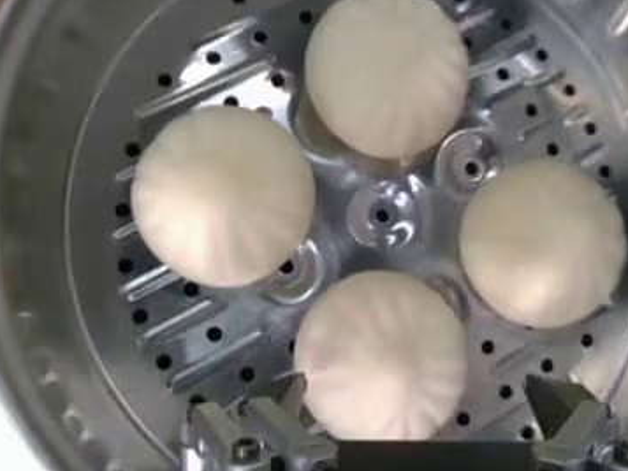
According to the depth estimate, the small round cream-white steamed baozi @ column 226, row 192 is 22.5 cm from the camera.
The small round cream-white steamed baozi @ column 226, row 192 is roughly 7.1 cm across.
